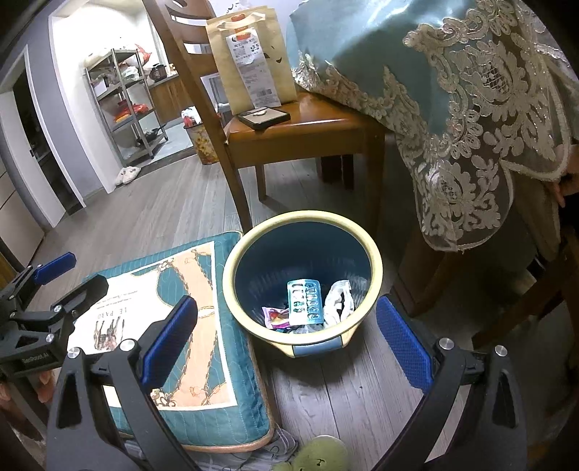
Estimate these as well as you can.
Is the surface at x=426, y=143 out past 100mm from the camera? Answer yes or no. Yes.
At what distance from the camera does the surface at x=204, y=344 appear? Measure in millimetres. About 308mm.
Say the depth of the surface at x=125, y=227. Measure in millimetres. About 1043mm.
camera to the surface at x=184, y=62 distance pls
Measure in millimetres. About 292mm.
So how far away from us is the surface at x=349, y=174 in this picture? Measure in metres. About 0.869m.
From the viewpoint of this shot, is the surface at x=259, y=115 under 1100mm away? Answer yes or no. Yes.
